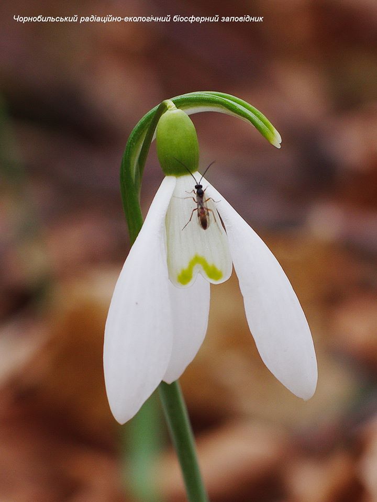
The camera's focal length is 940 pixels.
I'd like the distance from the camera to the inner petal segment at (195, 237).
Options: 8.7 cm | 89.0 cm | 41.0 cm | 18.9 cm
8.7 cm
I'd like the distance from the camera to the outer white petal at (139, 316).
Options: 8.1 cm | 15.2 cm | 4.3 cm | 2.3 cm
8.1 cm
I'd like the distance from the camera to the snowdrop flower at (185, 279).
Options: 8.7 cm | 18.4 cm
8.7 cm
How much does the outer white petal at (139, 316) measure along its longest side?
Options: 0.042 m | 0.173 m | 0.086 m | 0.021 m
0.021 m
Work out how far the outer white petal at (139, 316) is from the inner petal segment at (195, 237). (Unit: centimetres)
1.0 cm
